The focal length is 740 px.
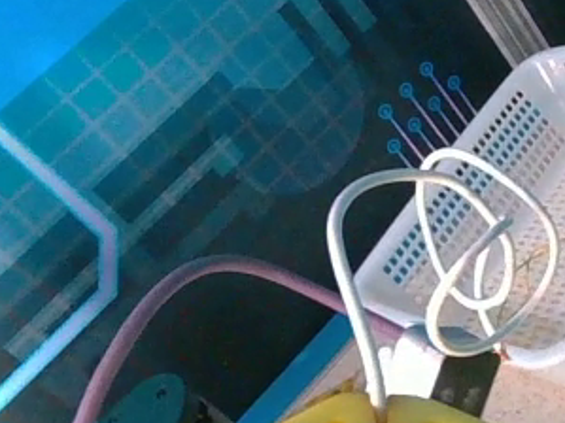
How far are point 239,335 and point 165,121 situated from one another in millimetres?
249

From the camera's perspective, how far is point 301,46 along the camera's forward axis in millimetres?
794

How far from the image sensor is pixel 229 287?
823 mm

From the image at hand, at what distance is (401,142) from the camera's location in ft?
2.828

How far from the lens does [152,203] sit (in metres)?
0.774

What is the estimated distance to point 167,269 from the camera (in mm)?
795

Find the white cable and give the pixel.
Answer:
(452, 238)

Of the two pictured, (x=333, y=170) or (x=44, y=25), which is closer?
(x=44, y=25)

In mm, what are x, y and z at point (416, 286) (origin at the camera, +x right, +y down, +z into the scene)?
(129, 71, 703)

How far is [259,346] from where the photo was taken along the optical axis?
2.790 feet

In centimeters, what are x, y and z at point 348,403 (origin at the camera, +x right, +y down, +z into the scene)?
(0.8, 2.3, 8.9)

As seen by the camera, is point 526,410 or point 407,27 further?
point 407,27

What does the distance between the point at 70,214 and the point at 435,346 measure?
541 millimetres

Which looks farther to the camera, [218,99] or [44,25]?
[218,99]

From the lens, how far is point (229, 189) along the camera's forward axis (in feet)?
2.624

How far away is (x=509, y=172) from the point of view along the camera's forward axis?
0.740 metres

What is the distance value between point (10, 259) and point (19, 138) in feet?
0.379

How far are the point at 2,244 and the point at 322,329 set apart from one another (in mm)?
355
